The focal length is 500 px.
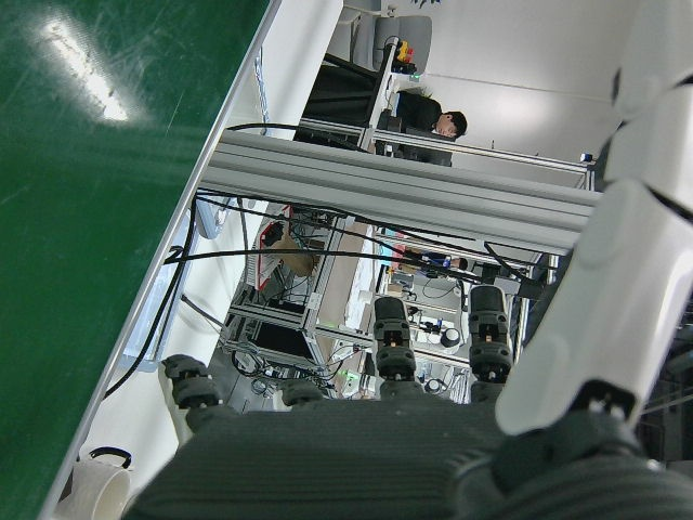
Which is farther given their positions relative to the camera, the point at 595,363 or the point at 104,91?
the point at 104,91

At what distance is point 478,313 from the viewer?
0.824ft

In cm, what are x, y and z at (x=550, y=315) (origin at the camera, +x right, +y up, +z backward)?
(3.8, -1.0, -9.4)

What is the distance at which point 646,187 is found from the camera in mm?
89

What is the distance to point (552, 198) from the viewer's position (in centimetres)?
47.0

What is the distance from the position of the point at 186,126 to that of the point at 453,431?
28.1cm

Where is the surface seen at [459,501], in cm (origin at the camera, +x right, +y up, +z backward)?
(1.7, -3.6, -7.6)

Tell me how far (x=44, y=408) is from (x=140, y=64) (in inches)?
7.00

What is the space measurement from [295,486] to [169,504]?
20 mm

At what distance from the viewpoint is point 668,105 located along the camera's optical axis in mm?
95

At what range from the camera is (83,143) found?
230 mm

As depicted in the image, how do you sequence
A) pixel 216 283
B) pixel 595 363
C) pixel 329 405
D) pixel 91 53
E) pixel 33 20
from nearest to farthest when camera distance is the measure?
pixel 595 363 → pixel 329 405 → pixel 33 20 → pixel 91 53 → pixel 216 283

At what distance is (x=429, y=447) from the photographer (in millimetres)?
87

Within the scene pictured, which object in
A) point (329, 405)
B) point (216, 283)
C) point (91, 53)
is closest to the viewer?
point (329, 405)

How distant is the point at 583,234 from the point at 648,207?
1.2cm

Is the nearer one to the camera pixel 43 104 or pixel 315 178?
pixel 43 104

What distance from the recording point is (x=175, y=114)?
30.2 cm

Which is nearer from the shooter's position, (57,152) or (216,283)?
(57,152)

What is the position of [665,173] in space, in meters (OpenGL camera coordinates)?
(0.056, 0.016, -0.089)

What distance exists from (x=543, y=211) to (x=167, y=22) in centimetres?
34.8

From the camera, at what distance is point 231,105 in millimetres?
381

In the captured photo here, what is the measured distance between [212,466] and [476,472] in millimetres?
43

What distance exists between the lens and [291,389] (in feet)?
0.64
